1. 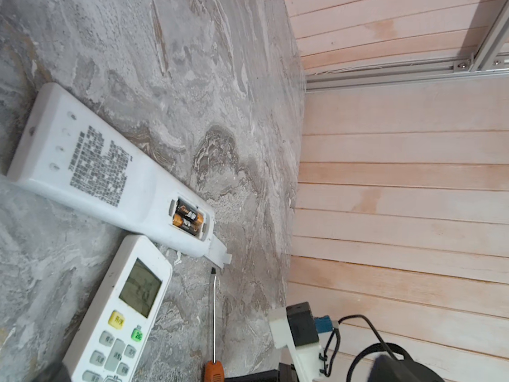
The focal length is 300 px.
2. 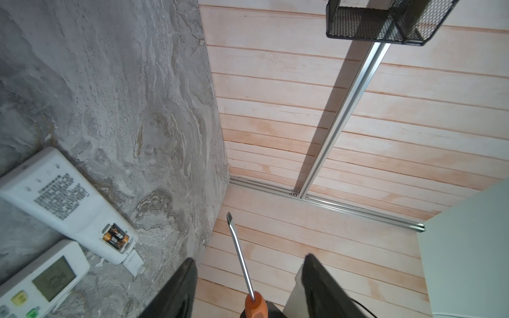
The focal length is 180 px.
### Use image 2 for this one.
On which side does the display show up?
left

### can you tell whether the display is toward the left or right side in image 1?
left

